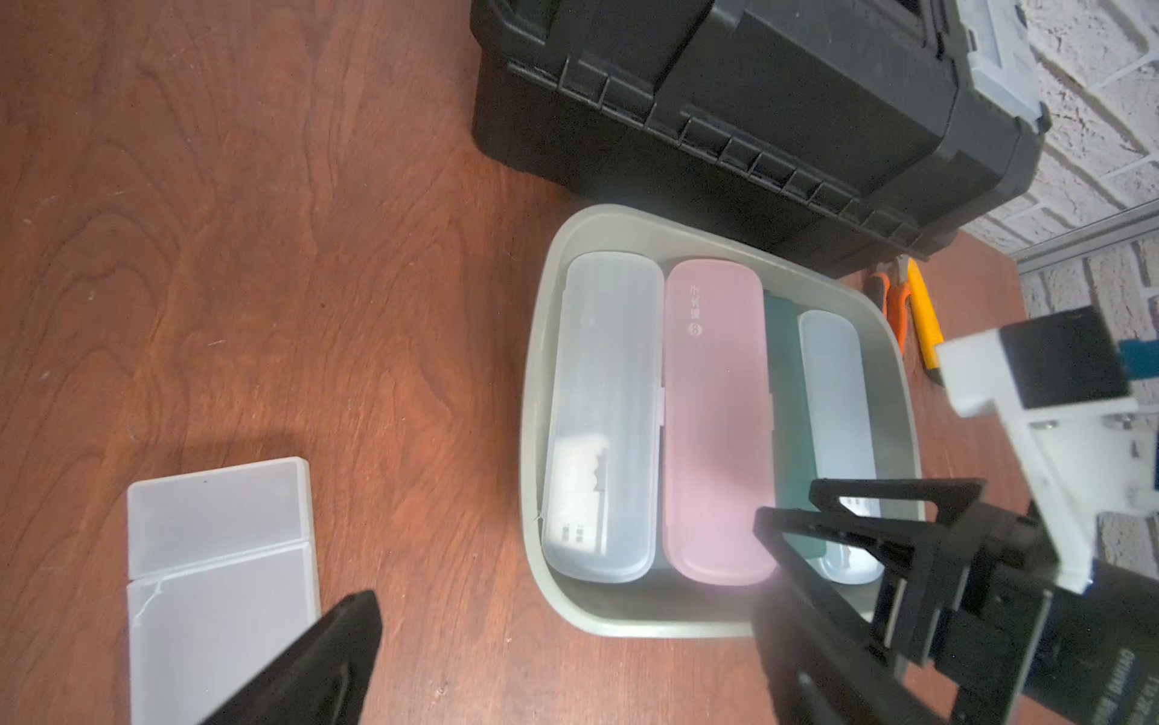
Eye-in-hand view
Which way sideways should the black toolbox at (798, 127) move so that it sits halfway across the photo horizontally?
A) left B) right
A
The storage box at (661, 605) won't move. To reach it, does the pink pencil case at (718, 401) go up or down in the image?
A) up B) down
B
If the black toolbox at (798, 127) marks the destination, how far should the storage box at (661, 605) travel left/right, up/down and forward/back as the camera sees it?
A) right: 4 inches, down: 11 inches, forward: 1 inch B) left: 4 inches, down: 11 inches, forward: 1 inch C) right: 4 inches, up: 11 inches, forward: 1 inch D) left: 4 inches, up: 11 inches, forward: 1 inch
C
